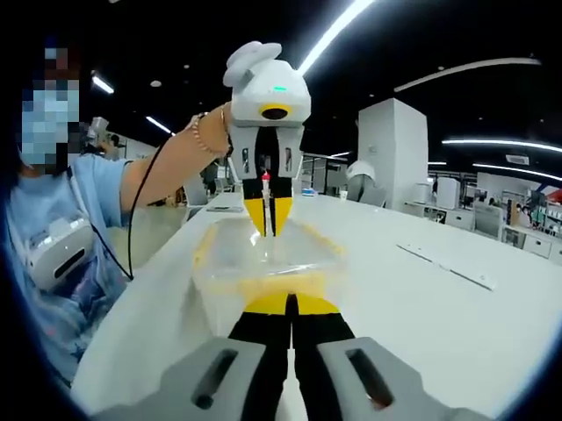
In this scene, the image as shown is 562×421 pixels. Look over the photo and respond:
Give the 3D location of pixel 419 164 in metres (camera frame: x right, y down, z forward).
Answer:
(2.414, -0.929, 2.799)

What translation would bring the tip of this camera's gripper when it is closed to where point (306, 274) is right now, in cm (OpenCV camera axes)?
(0.1, -1.0, 0.5)

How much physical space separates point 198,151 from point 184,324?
0.228 meters

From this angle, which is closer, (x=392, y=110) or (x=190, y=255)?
(x=190, y=255)

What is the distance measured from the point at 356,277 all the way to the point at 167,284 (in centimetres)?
30.0

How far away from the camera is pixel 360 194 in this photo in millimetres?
2210

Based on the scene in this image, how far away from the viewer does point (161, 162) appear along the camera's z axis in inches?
9.26

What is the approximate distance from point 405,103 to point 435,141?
2.018 m

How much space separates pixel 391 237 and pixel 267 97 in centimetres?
55.6

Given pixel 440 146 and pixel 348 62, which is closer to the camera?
pixel 348 62

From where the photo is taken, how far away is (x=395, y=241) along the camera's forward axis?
1.596ft

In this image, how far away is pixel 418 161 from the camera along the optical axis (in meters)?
2.785

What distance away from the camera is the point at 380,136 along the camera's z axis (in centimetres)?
293.5

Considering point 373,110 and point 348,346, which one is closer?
point 348,346

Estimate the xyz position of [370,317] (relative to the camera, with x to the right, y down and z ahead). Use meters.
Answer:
(0.095, 0.125, 0.184)

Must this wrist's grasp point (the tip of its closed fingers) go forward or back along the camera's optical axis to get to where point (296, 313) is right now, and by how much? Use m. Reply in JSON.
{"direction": "back", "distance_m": 0.041}

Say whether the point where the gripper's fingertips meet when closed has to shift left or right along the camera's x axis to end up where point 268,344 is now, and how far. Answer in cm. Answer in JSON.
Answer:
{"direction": "left", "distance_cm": 2.0}

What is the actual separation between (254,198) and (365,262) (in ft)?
0.876

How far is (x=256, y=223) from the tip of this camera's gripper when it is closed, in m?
0.105

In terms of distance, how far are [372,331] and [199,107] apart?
5371 mm

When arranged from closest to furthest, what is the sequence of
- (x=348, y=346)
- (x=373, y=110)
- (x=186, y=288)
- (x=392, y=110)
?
(x=348, y=346)
(x=186, y=288)
(x=392, y=110)
(x=373, y=110)

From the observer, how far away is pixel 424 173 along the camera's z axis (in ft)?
9.389

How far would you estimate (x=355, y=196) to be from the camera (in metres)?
2.242

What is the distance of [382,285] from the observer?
0.256 metres

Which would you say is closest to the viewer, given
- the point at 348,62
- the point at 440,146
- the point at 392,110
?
the point at 348,62

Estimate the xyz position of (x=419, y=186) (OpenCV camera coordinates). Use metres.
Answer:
(1.932, -0.412, 2.294)

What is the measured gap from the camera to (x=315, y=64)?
2248mm
